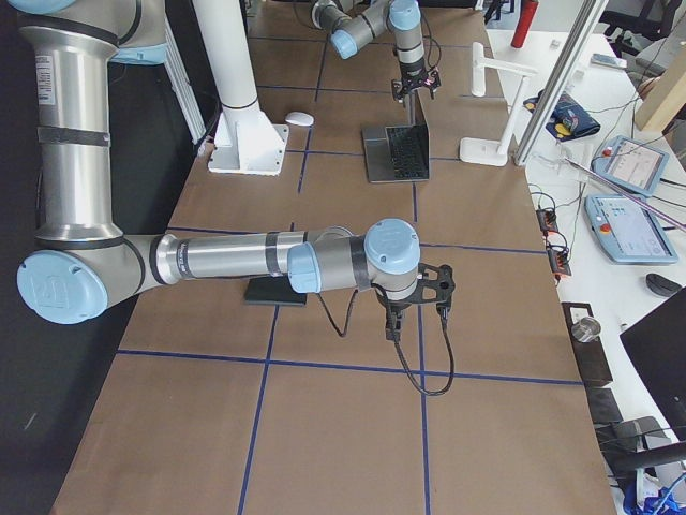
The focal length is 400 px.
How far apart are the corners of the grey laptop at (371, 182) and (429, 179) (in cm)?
20.4
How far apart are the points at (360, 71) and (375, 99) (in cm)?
20.9
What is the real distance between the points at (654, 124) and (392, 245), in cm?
180.2
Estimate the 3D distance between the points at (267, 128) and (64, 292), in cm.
97.9
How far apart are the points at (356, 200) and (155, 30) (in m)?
0.797
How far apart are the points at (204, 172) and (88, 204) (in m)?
0.872
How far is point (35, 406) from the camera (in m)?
0.896
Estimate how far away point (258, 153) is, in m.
1.435
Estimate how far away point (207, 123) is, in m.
1.412
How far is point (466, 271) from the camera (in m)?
1.182
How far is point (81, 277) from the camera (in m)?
0.557
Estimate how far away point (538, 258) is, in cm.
120.8
